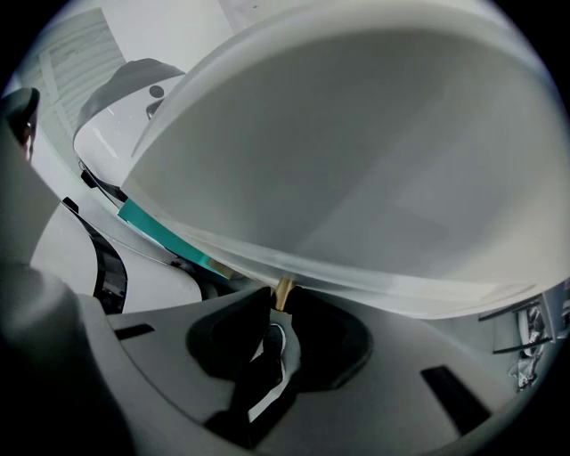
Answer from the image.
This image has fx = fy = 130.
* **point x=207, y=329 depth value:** 55 millimetres
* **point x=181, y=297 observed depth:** 424 millimetres
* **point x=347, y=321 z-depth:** 69 millimetres
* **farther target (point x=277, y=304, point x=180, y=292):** point x=180, y=292
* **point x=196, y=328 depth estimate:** 51 millimetres
